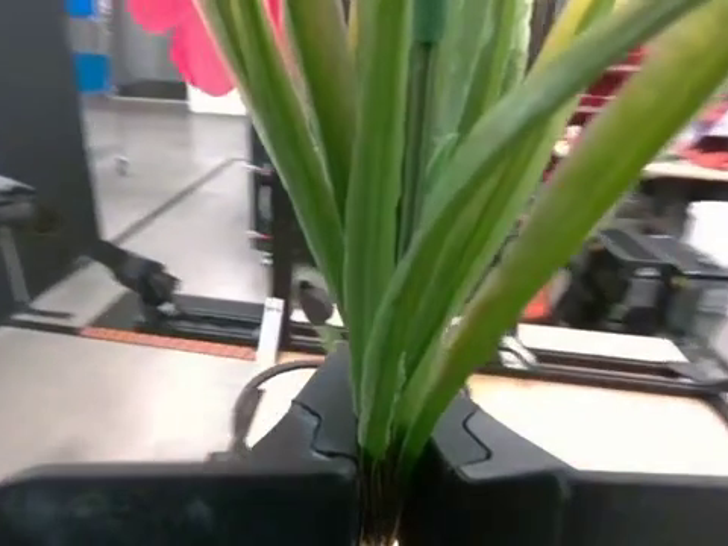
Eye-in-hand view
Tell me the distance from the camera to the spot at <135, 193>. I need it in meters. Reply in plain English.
Along the camera's viewing axis, the spot at <135, 193> is 4.06 m out.
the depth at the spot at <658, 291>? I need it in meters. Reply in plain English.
In camera coordinates, the spot at <658, 291> has a depth of 2.29 m.
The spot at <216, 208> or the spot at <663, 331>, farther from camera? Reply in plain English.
Between the spot at <663, 331> and the spot at <216, 208>, the one that lies farther from the camera is the spot at <216, 208>.
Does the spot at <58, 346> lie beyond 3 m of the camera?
No.
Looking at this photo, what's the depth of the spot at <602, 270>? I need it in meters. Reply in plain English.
The spot at <602, 270> has a depth from the camera of 2.42 m.
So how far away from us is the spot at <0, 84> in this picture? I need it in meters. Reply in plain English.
The spot at <0, 84> appears at a camera distance of 2.13 m.
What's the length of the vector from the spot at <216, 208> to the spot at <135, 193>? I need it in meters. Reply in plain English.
Between the spot at <216, 208> and the spot at <135, 193>, the distance is 0.76 m.
